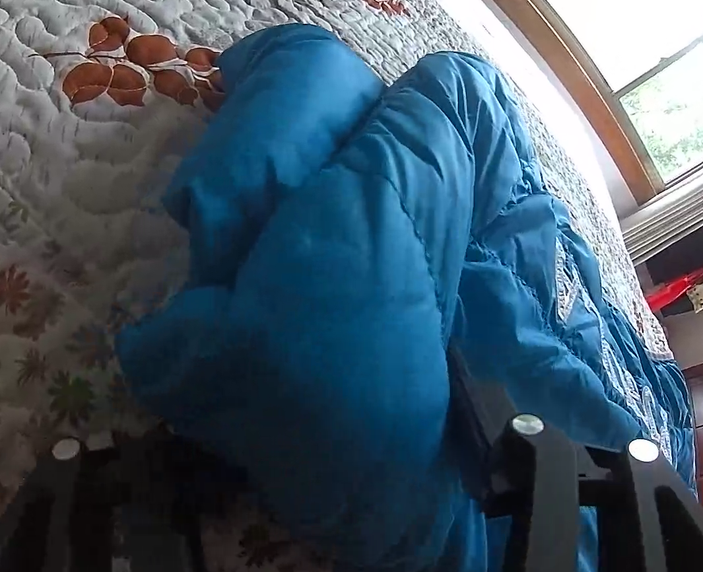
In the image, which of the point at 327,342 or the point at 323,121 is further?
the point at 323,121

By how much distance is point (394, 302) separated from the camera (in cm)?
8.5

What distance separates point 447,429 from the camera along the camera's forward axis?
9.0 cm

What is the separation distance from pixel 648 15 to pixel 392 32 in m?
2.056

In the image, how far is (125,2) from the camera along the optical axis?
0.142 m

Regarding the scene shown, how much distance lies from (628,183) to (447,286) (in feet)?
7.897

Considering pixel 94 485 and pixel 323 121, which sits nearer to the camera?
pixel 94 485

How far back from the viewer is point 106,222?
0.109 m

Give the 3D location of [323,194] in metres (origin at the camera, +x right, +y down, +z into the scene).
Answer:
(-0.006, -0.020, 0.085)

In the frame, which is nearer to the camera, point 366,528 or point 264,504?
point 366,528

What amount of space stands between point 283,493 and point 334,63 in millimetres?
122

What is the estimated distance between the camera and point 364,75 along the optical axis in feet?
0.408

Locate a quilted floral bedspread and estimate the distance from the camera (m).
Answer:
(24, 134), 0.096 m

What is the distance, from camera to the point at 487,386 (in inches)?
3.66

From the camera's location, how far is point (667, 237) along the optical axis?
1825 mm

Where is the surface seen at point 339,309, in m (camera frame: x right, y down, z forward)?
(-0.002, 0.005, 0.079)

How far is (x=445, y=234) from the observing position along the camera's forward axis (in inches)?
4.07

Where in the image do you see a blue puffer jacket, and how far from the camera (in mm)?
[327, 240], 81 mm

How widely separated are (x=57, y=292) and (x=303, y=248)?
7.5cm
